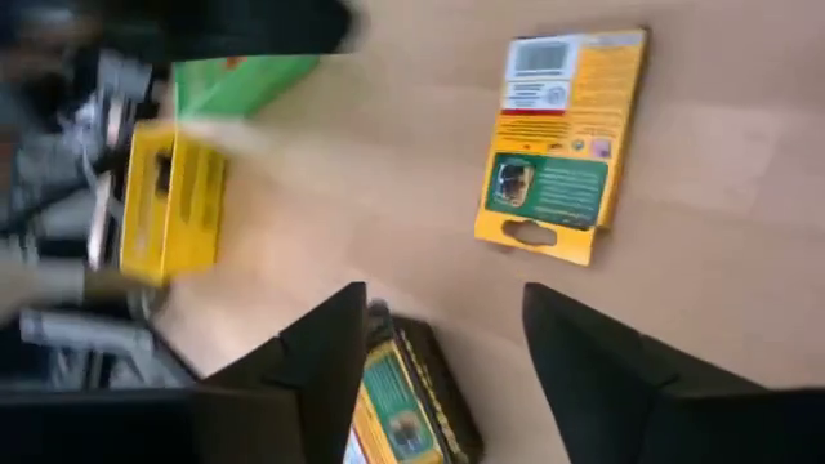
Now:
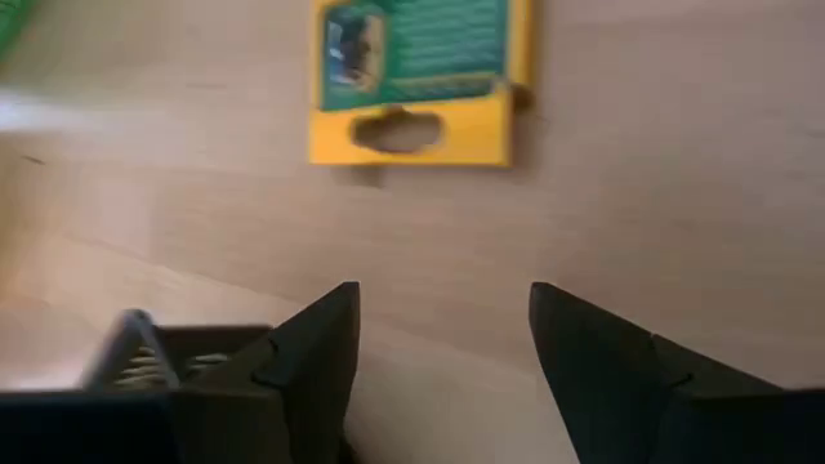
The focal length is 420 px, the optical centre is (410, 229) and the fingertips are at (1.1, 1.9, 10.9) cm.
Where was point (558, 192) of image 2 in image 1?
[613, 281]
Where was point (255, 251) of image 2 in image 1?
[423, 274]
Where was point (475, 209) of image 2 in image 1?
[563, 280]
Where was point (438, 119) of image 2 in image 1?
[553, 231]
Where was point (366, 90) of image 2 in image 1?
[515, 206]
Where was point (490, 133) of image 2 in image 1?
[581, 248]
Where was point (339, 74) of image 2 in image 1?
[502, 192]
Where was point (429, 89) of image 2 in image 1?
[552, 216]
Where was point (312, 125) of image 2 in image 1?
[479, 215]
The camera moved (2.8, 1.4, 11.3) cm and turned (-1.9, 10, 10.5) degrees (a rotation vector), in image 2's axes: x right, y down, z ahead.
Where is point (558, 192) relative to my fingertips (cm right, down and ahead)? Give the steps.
Same point in image 1: (613, 281)
Lens distortion: small
With the camera's turn undone = (613, 281) rotated by (1.9, -10, -10.5) degrees = (533, 235)
Disparity in y = 235 - 192 = 43 px
Pixels from centre = 235 - 229 = 6 px
Depth = (focal length · move down - pixels from centre · move ahead) / disparity = (420 · 1.4 - 6 · 11.3) / 43 = (588 - 67.8) / 43 = 520.2 / 43 = 12.1 cm
Right of the camera = (x - centre x) · depth / focal length = (558 - 410) · 12.1 / 420 = 4.3 cm
Down from the camera = (y - centre y) · depth / focal length = (192 - 229) · 12.1 / 420 = -1.1 cm
Offset = (right, down, depth) - fingertips = (4.3, -1.1, 12.1) - (1.1, 1.9, 10.9) = (3.2, -3.0, 1.2) cm
Would closing now pinch that exact spot? no
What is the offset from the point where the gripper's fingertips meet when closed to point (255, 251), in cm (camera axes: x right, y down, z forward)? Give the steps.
Same point in image 1: (423, 274)
Lens distortion: small
With the camera's turn undone = (423, 274) rotated by (1.9, -10, -10.5) degrees = (357, 264)
Disparity in x = 357 - 255 = 102 px
Pixels from centre = 357 - 410 = -53 px
Depth = (focal length · move right - pixels from centre · move ahead) / disparity = (420 · 2.8 - (-53) · 11.3) / 102 = (1176 - (-598.9)) / 102 = 1774.9 / 102 = 17.4 cm
Right of the camera = (x - centre x) · depth / focal length = (255 - 410) · 17.4 / 420 = -6.4 cm
Down from the camera = (y - centre y) · depth / focal length = (251 - 229) · 17.4 / 420 = 0.9 cm
Offset = (right, down, depth) - fingertips = (-6.4, 0.9, 17.4) - (1.1, 1.9, 10.9) = (-7.5, -1.0, 6.5) cm
Would closing now pinch that exact spot? no
